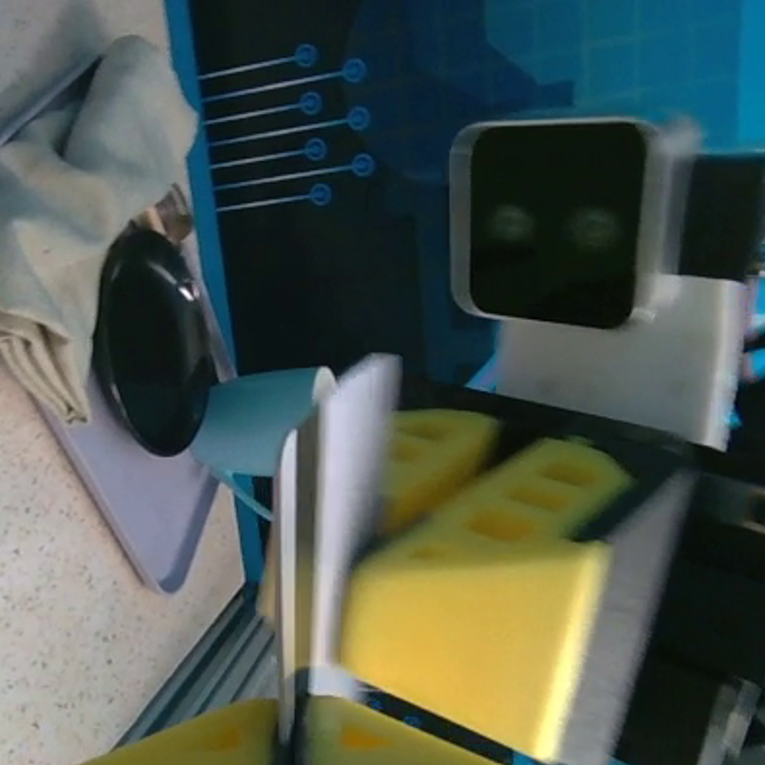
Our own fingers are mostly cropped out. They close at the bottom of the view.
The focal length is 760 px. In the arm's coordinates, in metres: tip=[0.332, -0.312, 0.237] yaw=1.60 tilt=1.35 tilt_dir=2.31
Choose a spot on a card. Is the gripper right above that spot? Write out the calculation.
Card: pixel (322, 521)
Spot straight below the gripper: left of the picture
Offset right in the picture ~ -0.005 m, after correcting for the viewing angle (in raw pixels, the point is right of the landing spot)
Offset up in the picture ~ 0.026 m
Picture right, in the arm's axes = (cos(yaw), sin(yaw)) = (cos(1.60), sin(1.60)) = (-0.029, 1.000)
Picture up, in the arm's axes = (-sin(yaw), cos(yaw)) = (-1.000, -0.029)
Move = offset right * picture right + offset up * picture up = -0.005 * (-0.029, 1.000) + 0.026 * (-1.000, -0.029) = (-0.026, -0.006) m
New position = tip + move = (0.332, -0.312) + (-0.026, -0.006) = (0.306, -0.318) m
Distance to move = sqrt((-0.026)**2 + (-0.006)**2) = 0.027 m
Lined up (within 0.02 m)? 0.027 >= 0.02, so no
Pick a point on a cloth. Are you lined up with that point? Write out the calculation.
Cloth: pixel (57, 212)
Spot straight below the gripper: left of the picture
Offset right in the picture ~ 0.186 m
Offset up in the picture ~ 0.211 m
Picture right, in the arm's axes = (cos(yaw), sin(yaw)) = (cos(1.60), sin(1.60)) = (-0.029, 1.000)
Picture up, in the arm's axes = (-sin(yaw), cos(yaw)) = (-1.000, -0.029)
Move = offset right * picture right + offset up * picture up = 0.186 * (-0.029, 1.000) + 0.211 * (-1.000, -0.029) = (-0.216, 0.180) m
New position = tip + move = (0.332, -0.312) + (-0.216, 0.180) = (0.116, -0.132) m
Distance to move = sqrt((-0.216)**2 + 0.180**2) = 0.281 m
Lined up (within 0.02 m)? 0.281 >= 0.02, so no
